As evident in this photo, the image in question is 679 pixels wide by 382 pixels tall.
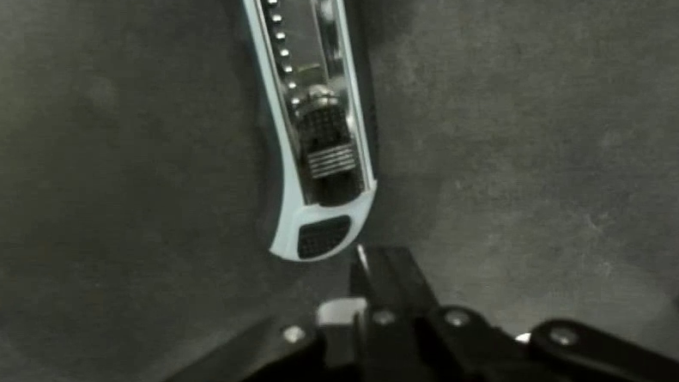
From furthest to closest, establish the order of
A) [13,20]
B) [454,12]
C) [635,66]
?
1. [635,66]
2. [454,12]
3. [13,20]

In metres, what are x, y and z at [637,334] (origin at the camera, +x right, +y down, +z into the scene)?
(0.130, 0.063, 0.289)

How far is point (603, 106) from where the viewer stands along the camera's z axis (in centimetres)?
22.7

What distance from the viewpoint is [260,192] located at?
0.223m

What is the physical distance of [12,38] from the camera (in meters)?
0.181

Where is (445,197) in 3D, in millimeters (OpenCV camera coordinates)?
(38, 3, 236)

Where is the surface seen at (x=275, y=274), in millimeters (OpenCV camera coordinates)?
(-25, 32, 242)

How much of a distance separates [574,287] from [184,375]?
20.7 cm

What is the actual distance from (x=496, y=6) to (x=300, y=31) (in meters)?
0.064

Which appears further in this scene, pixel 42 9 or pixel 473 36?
pixel 473 36

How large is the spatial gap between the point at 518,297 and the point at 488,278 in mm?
18

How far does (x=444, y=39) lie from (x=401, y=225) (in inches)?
2.78

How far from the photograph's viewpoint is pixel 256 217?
228 mm

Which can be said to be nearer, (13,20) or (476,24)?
(13,20)

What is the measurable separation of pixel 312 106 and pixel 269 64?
19 millimetres

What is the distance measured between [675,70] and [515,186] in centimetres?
6.2

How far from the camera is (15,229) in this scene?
21.4 centimetres

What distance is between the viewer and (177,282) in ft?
0.778

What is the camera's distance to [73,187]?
0.209m

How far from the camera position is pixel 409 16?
0.655 ft

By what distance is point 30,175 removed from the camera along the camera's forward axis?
0.670 ft

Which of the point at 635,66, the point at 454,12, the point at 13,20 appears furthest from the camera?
the point at 635,66

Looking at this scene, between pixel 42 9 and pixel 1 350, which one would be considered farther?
pixel 1 350
